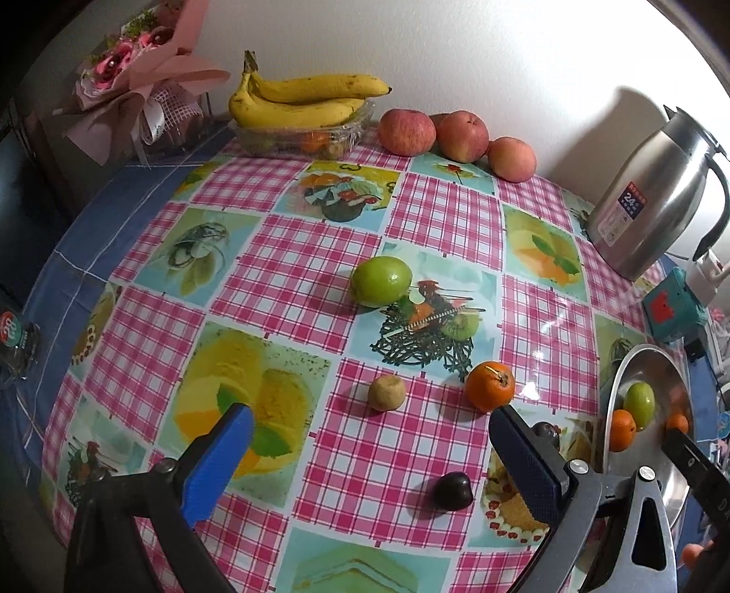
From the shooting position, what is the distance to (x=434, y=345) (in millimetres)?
216

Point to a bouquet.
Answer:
(129, 76)

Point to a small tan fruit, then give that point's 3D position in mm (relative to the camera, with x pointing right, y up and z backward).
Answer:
[386, 393], at (14, -61, -173)

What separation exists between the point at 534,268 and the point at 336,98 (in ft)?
1.10

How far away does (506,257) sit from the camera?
26.8cm

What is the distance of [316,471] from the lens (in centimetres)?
16.1

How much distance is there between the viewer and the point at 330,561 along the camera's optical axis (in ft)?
0.41

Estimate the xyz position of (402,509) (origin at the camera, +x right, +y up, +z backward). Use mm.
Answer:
(25, -141, -149)

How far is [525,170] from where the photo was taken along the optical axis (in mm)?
323

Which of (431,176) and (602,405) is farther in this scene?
(431,176)

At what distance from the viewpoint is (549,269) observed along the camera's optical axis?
26.6 cm

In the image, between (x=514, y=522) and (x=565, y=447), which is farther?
(x=565, y=447)

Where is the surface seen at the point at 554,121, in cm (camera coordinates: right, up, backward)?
(28.4, 27.7, -30.0)

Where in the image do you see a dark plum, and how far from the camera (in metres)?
(452, 489), 0.141 metres

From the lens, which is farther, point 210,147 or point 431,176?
point 210,147

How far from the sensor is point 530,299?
0.24 metres

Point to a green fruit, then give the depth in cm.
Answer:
[382,280], 20.5 cm

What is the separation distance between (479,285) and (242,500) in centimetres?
26.4

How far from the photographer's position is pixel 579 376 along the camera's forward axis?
204 mm

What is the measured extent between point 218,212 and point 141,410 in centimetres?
22.3

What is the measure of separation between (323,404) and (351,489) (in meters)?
0.06
